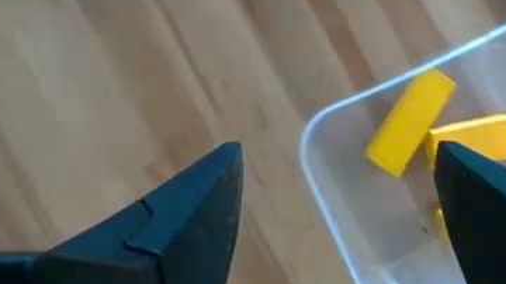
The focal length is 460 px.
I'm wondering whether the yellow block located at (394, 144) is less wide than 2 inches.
yes
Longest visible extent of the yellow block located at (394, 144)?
3.0 inches
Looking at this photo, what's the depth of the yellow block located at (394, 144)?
11.9 inches
